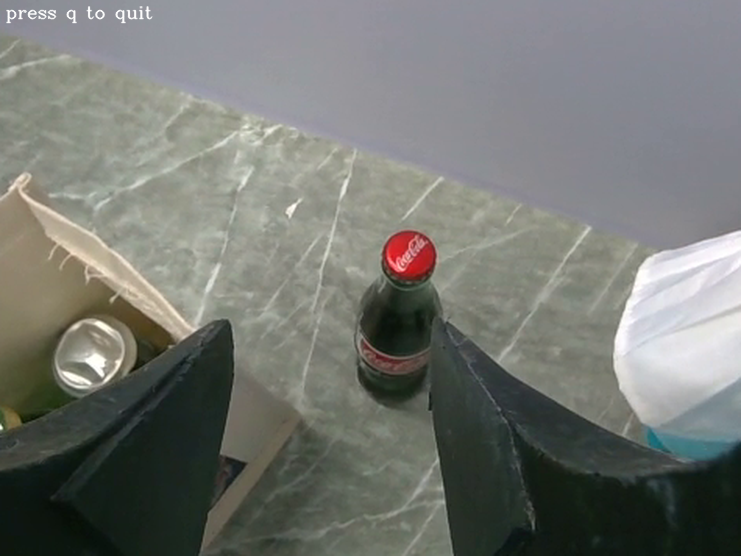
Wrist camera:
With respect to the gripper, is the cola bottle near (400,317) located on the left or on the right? right
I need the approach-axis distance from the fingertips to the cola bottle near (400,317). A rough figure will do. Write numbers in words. twelve centimetres
